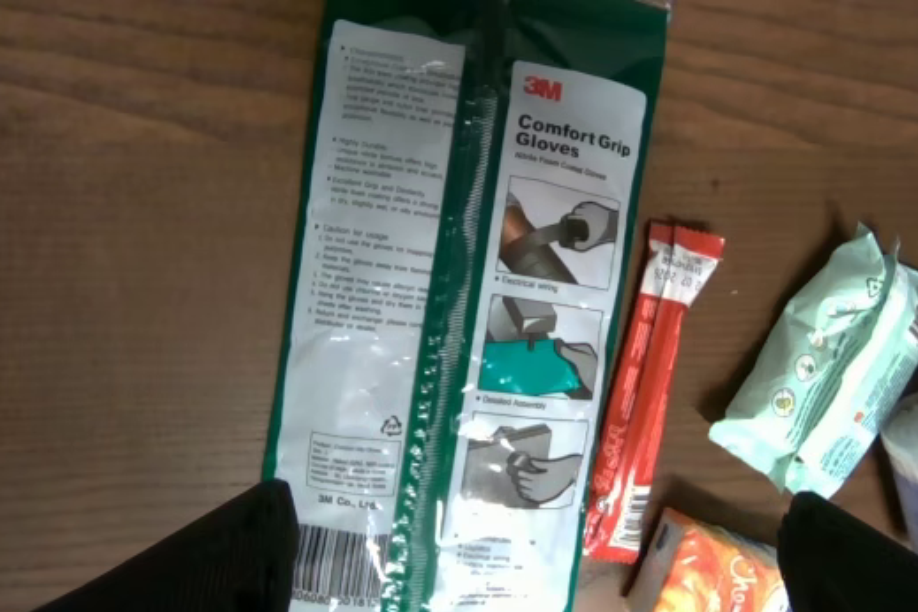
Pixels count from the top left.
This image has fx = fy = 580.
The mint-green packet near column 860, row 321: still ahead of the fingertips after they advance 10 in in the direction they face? No.
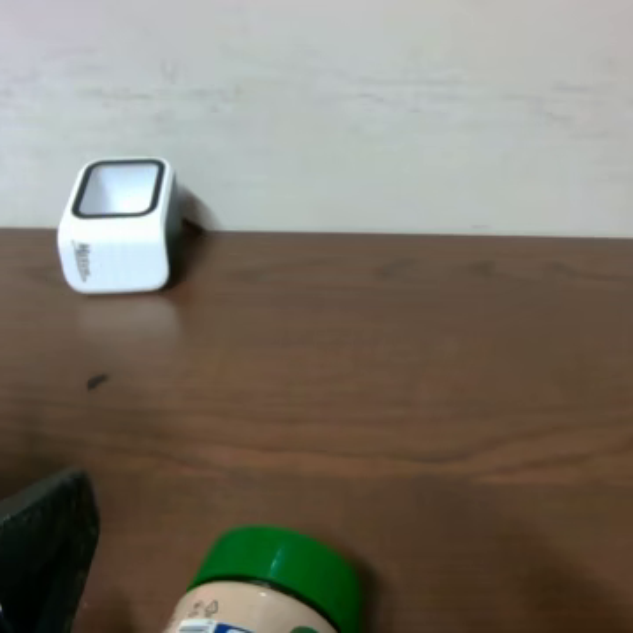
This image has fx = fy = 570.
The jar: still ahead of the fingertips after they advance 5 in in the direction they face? No.
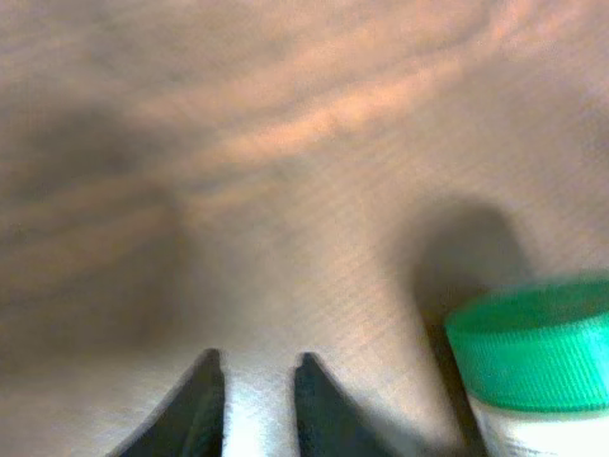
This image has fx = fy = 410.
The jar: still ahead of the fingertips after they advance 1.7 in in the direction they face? No.
